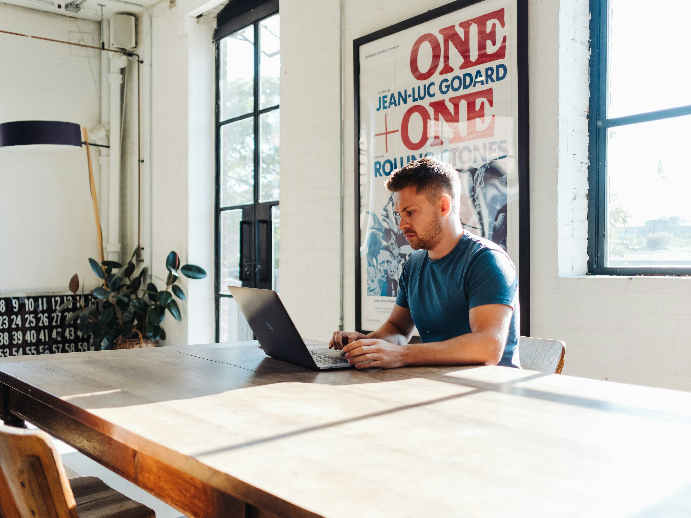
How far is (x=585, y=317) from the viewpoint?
272 centimetres

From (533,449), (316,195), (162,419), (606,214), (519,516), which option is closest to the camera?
(519,516)

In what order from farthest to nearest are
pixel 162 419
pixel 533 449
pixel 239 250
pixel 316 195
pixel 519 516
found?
1. pixel 239 250
2. pixel 316 195
3. pixel 162 419
4. pixel 533 449
5. pixel 519 516

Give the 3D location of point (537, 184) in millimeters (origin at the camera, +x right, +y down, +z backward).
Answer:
(864, -337, -2887)

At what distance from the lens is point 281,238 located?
441 centimetres

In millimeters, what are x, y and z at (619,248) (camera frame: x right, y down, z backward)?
(1188, -46, -2780)

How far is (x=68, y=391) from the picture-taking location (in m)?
1.52

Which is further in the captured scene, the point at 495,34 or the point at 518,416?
the point at 495,34

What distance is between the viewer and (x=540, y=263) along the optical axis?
288cm

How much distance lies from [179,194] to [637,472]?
501 cm

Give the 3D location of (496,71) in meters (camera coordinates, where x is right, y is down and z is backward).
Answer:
(0.71, -0.89, -3.02)

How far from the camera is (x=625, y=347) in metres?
2.58

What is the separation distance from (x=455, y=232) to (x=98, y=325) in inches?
161

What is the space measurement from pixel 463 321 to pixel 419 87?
5.51 ft

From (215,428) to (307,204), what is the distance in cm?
311

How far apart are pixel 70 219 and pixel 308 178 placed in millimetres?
3184

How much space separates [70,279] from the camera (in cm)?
602

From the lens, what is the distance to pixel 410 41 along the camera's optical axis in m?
3.45

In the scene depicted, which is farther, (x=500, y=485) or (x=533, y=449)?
(x=533, y=449)

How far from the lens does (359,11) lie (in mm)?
3793

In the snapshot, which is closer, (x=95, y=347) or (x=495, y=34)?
(x=495, y=34)

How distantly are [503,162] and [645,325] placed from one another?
3.15ft

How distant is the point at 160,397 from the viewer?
143 cm
